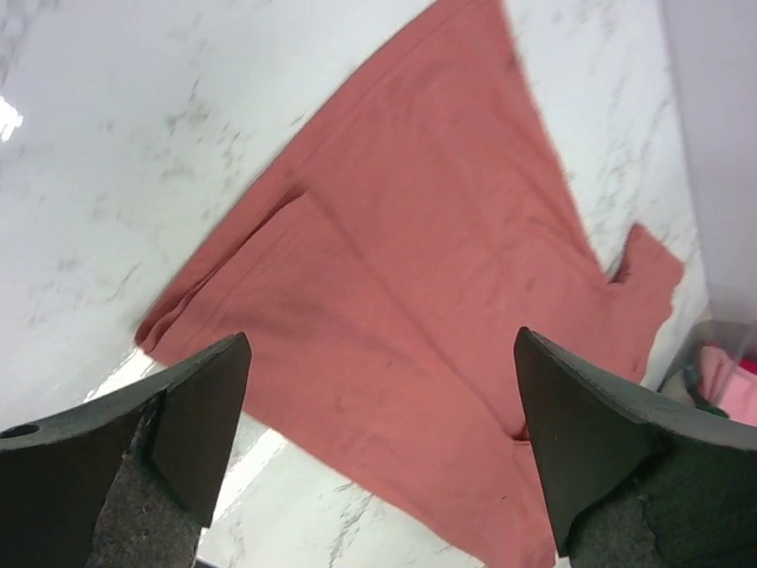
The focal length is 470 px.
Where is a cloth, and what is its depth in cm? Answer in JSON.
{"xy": [382, 265], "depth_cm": 36.3}
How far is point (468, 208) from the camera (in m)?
0.406
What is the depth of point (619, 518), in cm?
8.4
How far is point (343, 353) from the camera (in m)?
0.359
